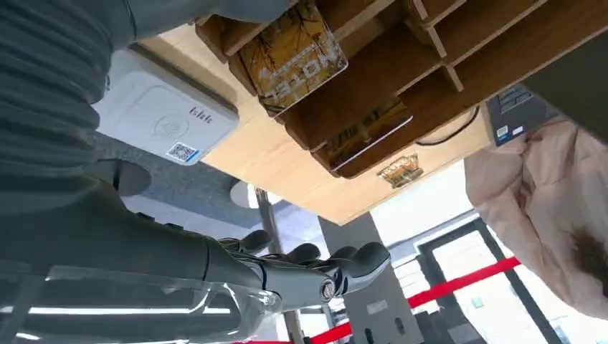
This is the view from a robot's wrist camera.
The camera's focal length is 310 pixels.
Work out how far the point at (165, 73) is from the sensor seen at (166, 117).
About 1.6 in

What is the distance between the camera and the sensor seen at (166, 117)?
About 10.8 in

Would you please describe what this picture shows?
A dark robotic hand reaches in beside a wooden counter holding a compartmented wooden rack with gold cards and a white device with a QR code, with a red strip and bright windows in the background.

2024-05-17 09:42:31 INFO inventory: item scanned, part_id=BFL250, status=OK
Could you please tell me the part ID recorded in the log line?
The part ID recorded is BFL250.

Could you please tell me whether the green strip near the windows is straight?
The strip is red, and looks straight.

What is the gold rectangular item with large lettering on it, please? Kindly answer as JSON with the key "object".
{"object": "hotel card"}

